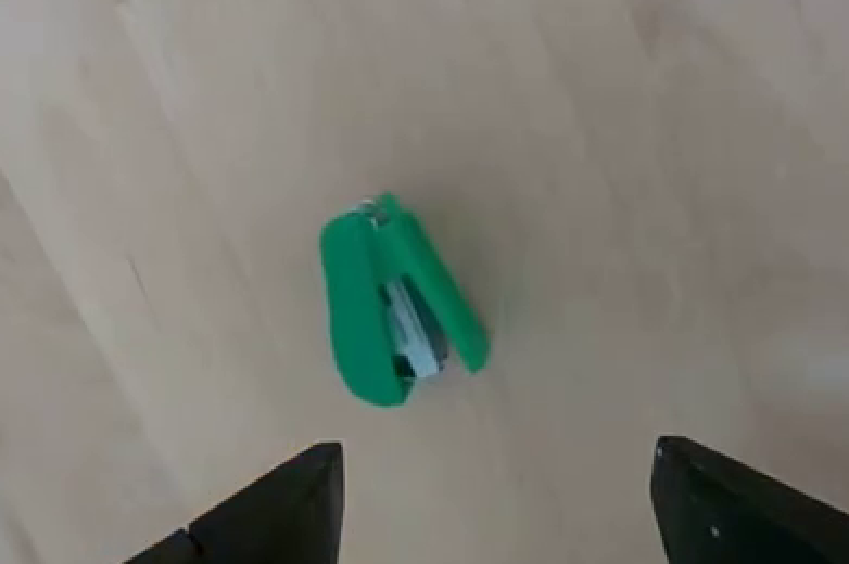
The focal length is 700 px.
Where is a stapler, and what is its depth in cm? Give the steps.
Pixel: (404, 317)
Endpoints: (343, 215), (425, 378)
Span in the image = √((425 − 343)² + (378 − 215)²) = 182 px
True span ≈ 3.5 cm
Distance from the camera = focal length × true span ÷ span in the image = 700 × 3.5 ÷ 182 = 13.5 cm
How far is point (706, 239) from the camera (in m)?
0.129
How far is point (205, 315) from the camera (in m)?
0.163
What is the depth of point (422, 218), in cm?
14.2
